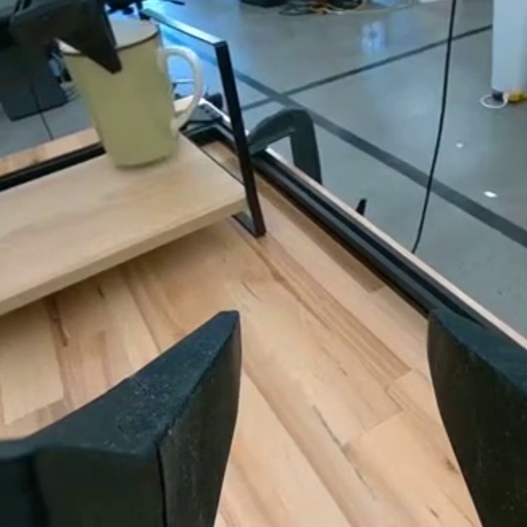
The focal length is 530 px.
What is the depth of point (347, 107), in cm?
269.6
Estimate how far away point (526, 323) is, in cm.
140.2
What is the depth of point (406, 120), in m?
2.504
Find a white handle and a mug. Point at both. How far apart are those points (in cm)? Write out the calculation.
White handle: at (182, 115), depth ≈ 53.2 cm
Mug: at (139, 121), depth ≈ 49.9 cm
Offset in the image plane ≈ 3.7 cm
Depth offset = 53.2 - 49.9 = 3.3 cm
Distance = √(offset in the image plane² + depth offset²) = √(3.7² + 3.3²) = 5.0 cm
